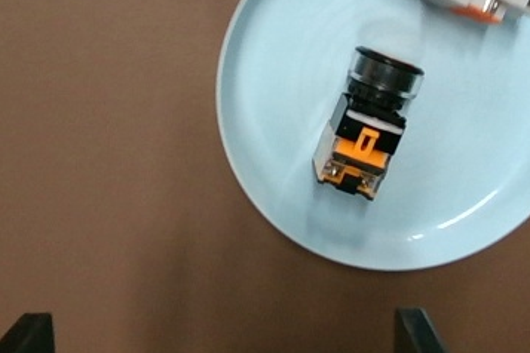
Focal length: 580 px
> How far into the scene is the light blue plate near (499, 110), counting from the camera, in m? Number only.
0.295
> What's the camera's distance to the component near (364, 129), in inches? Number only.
10.3
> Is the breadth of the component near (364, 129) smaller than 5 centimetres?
yes
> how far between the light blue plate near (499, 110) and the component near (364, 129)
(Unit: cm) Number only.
8.3
